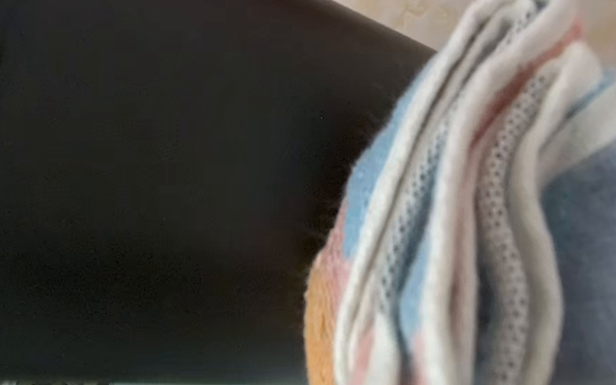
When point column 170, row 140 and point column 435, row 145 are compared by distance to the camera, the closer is point column 435, row 145.
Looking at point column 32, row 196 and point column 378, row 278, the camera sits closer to point column 378, row 278.
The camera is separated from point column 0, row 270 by 9.9 centimeters.
